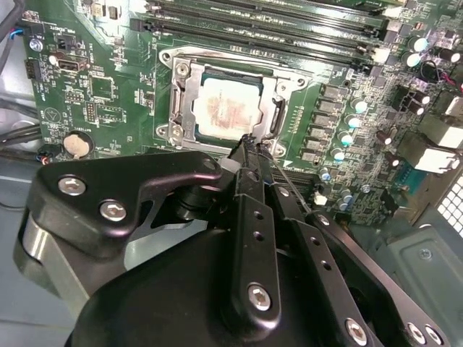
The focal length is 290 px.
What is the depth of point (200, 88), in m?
0.197
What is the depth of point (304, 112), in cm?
21.1
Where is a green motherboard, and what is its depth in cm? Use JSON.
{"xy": [132, 76], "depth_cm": 20.1}
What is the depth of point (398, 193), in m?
0.241
